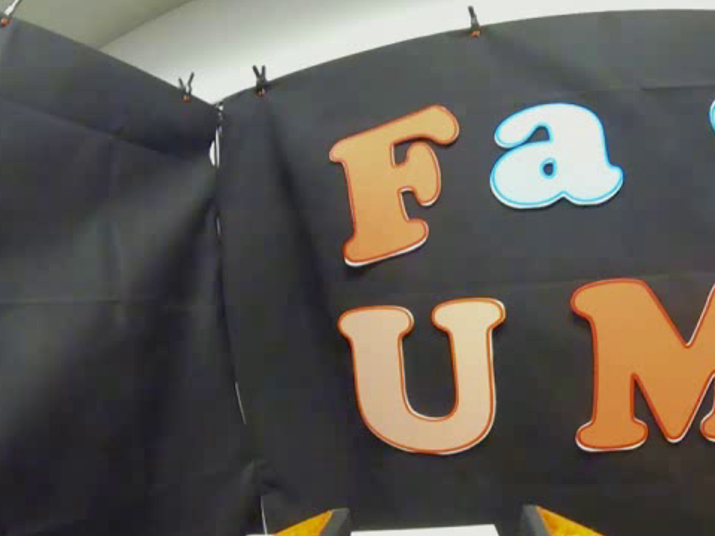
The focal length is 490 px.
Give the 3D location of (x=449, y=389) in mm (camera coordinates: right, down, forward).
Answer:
(156, 237, 782)

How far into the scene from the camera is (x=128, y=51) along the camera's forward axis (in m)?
1.931

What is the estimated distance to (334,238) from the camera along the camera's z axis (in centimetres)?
97.1

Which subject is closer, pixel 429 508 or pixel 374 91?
pixel 429 508

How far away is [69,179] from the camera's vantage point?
76.6 cm

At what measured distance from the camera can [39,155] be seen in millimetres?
701

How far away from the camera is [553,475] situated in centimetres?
66.0

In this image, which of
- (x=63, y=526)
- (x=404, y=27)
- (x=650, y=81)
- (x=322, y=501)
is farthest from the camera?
(x=404, y=27)

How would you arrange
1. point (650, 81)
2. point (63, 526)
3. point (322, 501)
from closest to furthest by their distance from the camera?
point (63, 526) → point (650, 81) → point (322, 501)

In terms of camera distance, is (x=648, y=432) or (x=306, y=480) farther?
(x=306, y=480)

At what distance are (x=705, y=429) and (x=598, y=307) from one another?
0.947 feet

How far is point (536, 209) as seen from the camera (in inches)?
30.16

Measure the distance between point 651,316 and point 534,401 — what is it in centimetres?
24.9

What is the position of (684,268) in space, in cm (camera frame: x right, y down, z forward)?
(50.8, -1.2, 61.9)

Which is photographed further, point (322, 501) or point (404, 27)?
point (404, 27)

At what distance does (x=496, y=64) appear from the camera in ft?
2.861

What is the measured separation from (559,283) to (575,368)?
0.525 ft

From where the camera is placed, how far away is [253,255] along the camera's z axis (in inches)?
42.35

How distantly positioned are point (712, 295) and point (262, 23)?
164.3 cm

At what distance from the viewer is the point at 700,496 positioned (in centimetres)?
52.0

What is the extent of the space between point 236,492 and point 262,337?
1.329 ft

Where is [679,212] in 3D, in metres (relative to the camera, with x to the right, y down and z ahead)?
(0.514, -0.119, 0.638)

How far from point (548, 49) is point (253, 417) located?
43.67 inches
